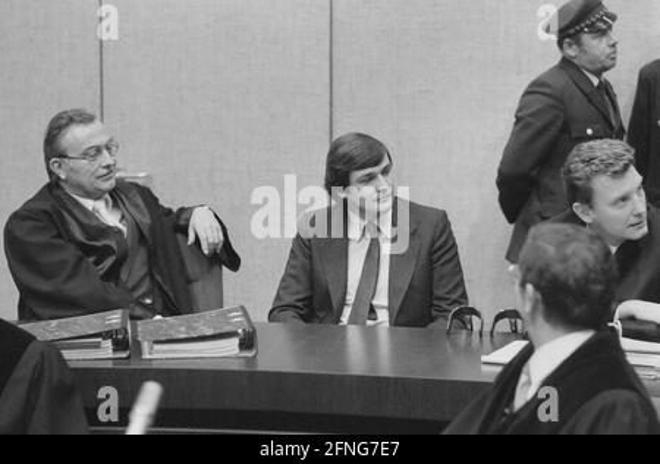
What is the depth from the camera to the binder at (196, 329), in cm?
473.4
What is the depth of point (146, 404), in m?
3.08
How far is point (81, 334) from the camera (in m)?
4.74
